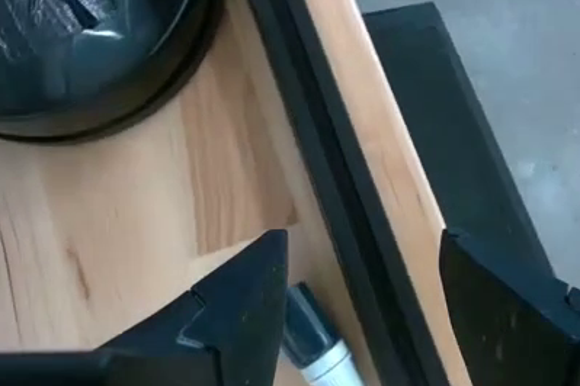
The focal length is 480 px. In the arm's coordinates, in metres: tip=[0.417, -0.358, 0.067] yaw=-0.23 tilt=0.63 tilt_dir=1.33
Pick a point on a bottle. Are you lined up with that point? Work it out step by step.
Bottle: at (319, 350)
Where the gripper would land if lowered straight down: (359, 274)
Offset right in the image ≈ -0.014 m
Offset up in the image ≈ -0.025 m
Image right, in the arm's axes = (cos(yaw), sin(yaw)) = (cos(-0.23), sin(-0.23)) = (0.974, -0.228)
Image up, in the arm's axes = (-sin(yaw), cos(yaw)) = (0.228, 0.974)
Move = offset right × image right + offset up × image up = -0.014 × (0.974, -0.228) + (-0.025) × (0.228, 0.974) = (-0.019, -0.021) m
New position = tip + move = (0.417, -0.358) + (-0.019, -0.021) = (0.398, -0.379) m
Distance to move = √((-0.019)² + (-0.021)²) = 0.028 m
Lined up (within 0.02 m)? 0.028 ≥ 0.02, so no
